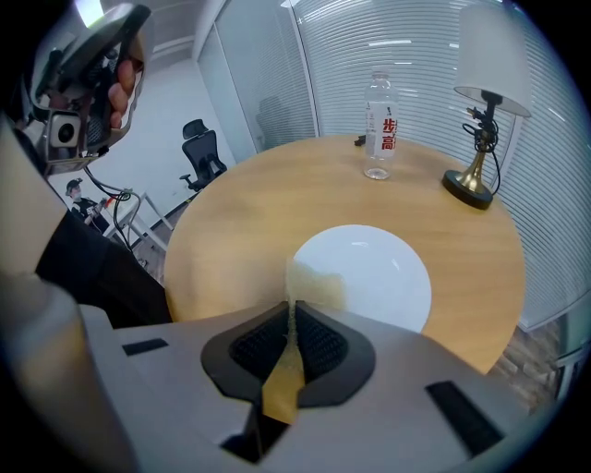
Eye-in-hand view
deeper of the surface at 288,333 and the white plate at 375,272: The white plate at 375,272.
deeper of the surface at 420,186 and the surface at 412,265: The surface at 420,186.
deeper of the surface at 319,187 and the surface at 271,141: The surface at 271,141.
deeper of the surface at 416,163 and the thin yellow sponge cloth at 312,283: The surface at 416,163.
